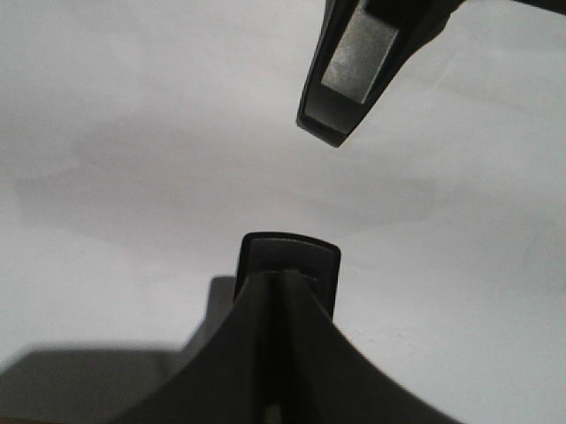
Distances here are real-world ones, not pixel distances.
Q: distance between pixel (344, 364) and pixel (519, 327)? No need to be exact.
around 19 centimeters

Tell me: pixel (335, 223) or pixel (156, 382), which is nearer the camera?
pixel (156, 382)

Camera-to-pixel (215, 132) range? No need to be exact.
around 24 centimeters

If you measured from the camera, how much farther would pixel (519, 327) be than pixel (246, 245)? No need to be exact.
around 8 centimeters

